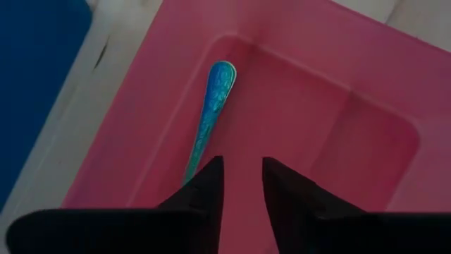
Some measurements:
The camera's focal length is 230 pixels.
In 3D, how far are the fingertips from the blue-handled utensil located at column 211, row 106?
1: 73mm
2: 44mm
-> 1: 73mm
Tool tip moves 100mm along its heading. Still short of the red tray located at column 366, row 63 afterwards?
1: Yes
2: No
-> 2: No
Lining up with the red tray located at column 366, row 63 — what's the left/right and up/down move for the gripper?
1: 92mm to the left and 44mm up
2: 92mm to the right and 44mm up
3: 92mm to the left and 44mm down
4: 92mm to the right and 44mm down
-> 2: 92mm to the right and 44mm up
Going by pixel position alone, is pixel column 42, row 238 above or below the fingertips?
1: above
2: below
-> 2: below
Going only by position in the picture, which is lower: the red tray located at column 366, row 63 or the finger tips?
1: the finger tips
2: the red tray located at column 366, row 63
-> 1: the finger tips
